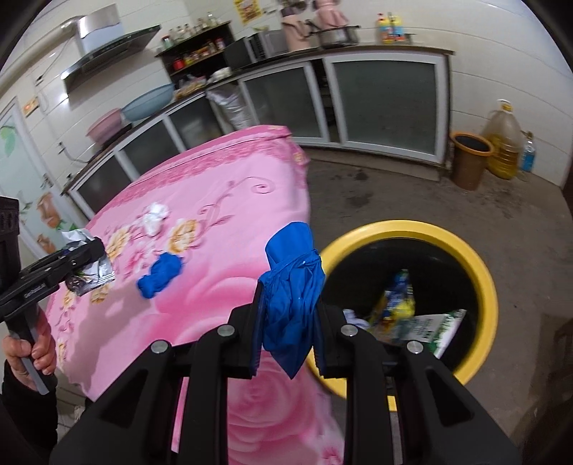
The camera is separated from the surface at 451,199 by 0.91 m.
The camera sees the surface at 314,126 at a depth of 1.29 m.
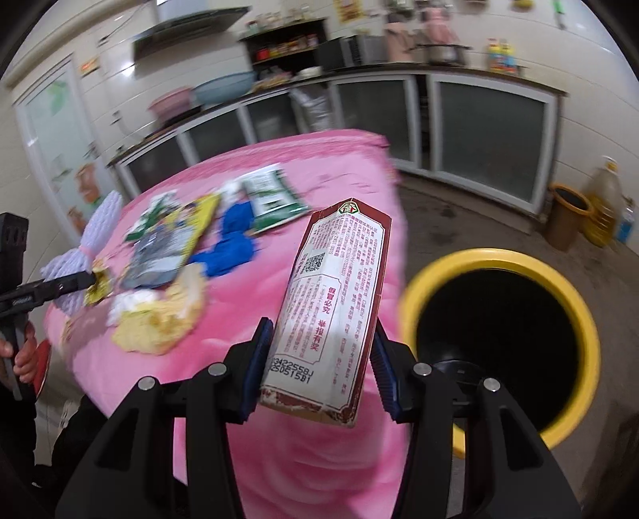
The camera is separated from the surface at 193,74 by 1.46 m.
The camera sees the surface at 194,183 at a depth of 0.61 m.
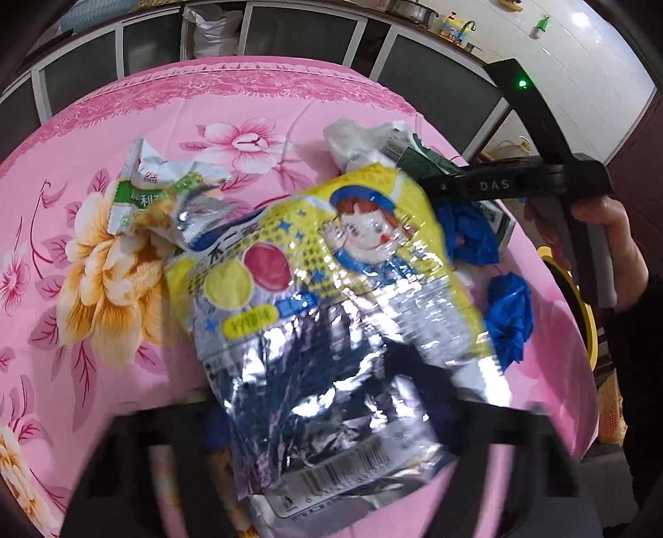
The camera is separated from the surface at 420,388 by 0.10 m.
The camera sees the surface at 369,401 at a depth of 0.10 m.
